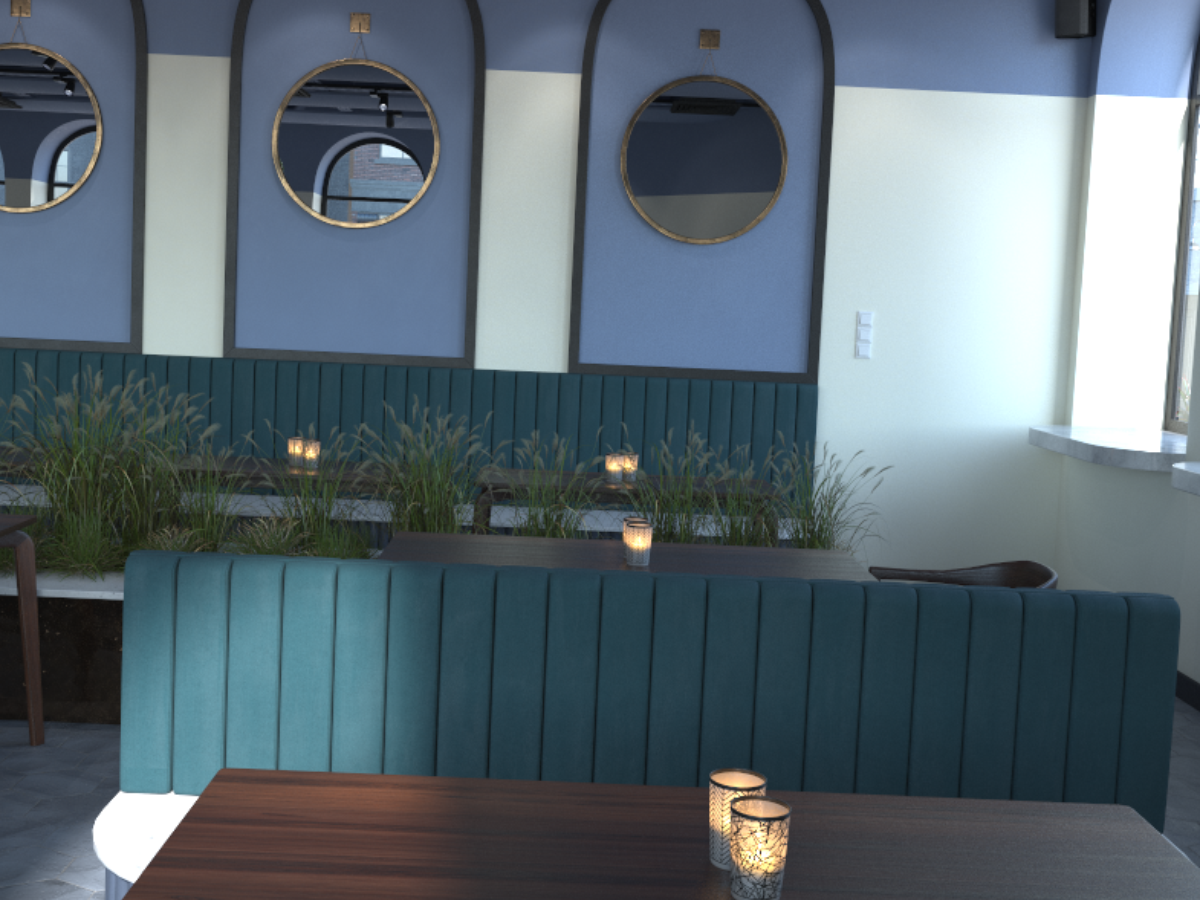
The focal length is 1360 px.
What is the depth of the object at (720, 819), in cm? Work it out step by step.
Opposite edges: (729, 768), (729, 870)
Real size ≈ 14.1 cm
Size in pixels = 870 − 768 = 102 px
Distance from the camera = focal length × real size / size in pixels = 1360 × 14.1 / 102 = 188.0 cm
